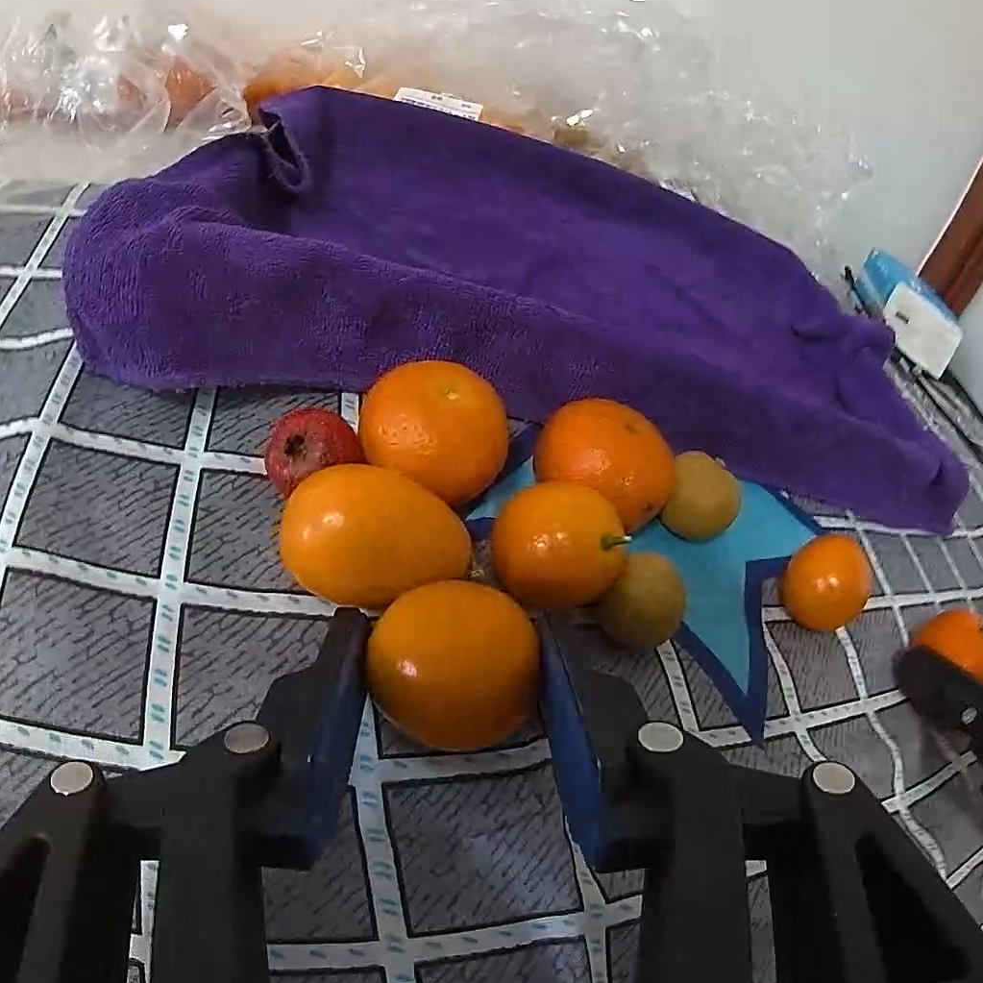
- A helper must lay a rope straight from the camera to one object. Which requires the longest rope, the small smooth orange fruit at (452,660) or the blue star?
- the blue star
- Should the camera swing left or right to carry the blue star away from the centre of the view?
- left
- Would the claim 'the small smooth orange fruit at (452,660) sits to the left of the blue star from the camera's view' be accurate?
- yes
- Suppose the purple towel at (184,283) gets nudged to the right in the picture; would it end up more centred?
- yes
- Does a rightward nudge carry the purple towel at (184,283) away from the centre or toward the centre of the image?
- toward the centre
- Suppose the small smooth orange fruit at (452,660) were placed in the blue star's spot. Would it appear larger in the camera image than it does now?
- no
